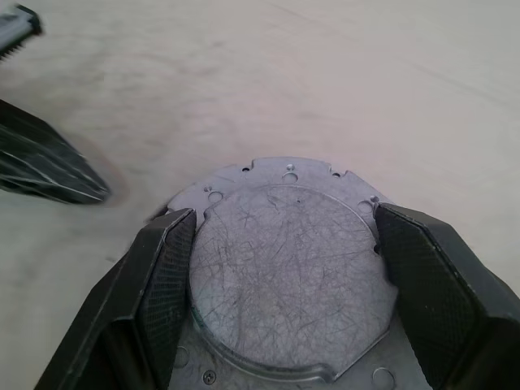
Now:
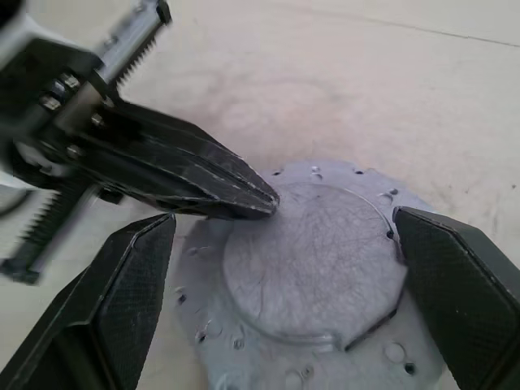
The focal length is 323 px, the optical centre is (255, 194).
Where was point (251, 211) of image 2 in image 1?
moved
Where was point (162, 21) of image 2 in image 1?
moved
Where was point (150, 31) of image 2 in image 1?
moved
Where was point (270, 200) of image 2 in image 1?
moved
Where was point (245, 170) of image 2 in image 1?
moved
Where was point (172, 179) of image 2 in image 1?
moved
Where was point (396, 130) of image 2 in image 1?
[369, 172]
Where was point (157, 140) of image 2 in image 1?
moved
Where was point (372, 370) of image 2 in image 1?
out of view
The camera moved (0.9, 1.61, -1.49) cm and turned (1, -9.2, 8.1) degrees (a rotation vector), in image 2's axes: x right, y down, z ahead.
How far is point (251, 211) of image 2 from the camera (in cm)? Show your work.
Same point in image 1: it moved, so can't triangulate
Estimated depth ≈ 11.3 cm
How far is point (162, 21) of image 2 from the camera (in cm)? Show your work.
Same point in image 1: it moved, so can't triangulate
Estimated depth ≈ 13.6 cm
